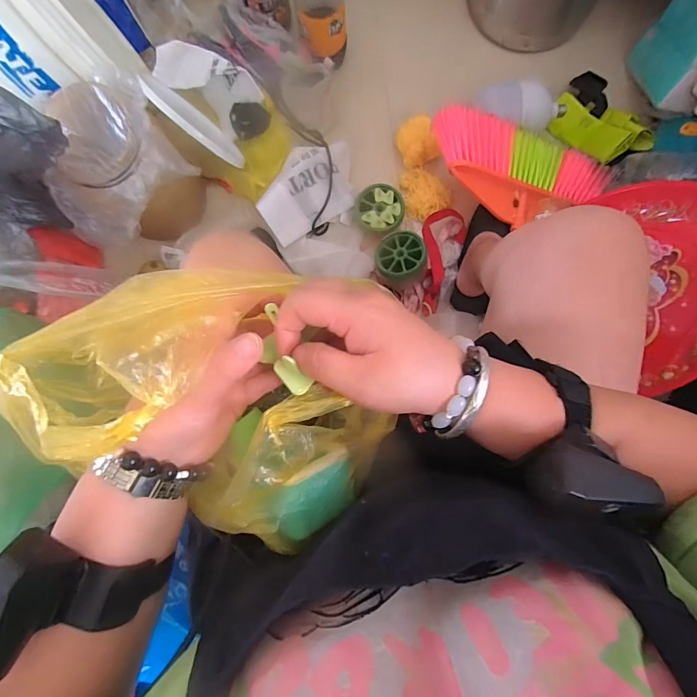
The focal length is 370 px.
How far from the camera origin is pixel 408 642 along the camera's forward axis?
174 millimetres

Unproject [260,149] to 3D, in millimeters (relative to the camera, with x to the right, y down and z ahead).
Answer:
(-187, -423, 795)

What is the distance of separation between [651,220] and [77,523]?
2.767ft

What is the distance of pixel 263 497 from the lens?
24.3 cm

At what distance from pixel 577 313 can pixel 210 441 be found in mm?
348

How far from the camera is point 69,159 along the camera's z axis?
1.857 ft

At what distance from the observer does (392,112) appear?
840mm

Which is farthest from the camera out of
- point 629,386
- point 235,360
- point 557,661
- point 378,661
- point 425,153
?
point 425,153

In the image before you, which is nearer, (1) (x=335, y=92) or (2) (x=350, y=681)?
(2) (x=350, y=681)

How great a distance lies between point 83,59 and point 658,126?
1.090 meters

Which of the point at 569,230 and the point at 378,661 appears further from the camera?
the point at 569,230

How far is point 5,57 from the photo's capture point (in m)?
0.586

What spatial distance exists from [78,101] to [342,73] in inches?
20.99

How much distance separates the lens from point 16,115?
0.475 m

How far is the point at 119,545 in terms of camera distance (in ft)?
0.763

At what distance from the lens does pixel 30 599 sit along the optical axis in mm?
191

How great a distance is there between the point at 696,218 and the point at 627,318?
1.256 feet

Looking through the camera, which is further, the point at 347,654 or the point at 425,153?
the point at 425,153

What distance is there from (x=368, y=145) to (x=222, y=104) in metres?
0.337

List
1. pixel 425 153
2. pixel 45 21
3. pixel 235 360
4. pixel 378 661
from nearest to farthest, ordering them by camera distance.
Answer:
pixel 378 661 → pixel 235 360 → pixel 45 21 → pixel 425 153

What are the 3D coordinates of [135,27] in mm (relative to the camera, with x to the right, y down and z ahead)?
(-453, -683, 799)

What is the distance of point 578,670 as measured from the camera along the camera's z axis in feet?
0.455

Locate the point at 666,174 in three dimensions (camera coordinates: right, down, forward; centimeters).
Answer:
(64.4, -35.3, 75.9)
